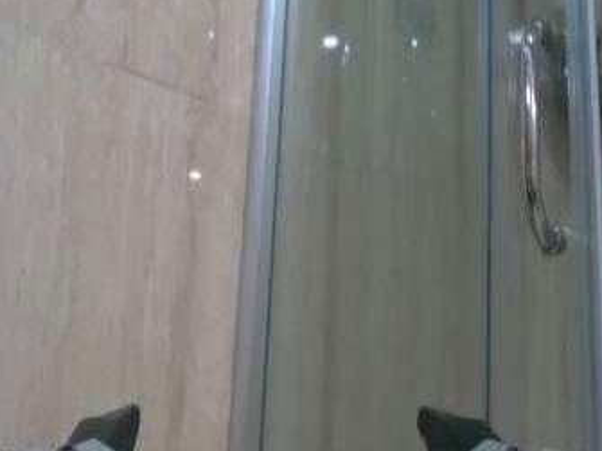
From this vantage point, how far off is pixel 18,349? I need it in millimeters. 662
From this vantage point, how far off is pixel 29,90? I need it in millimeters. 699
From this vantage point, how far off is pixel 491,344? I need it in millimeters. 538
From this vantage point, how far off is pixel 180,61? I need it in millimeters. 826
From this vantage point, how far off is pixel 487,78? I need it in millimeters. 591
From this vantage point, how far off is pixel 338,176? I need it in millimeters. 757
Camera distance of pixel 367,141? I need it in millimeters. 727
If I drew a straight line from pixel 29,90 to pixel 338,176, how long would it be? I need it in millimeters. 397
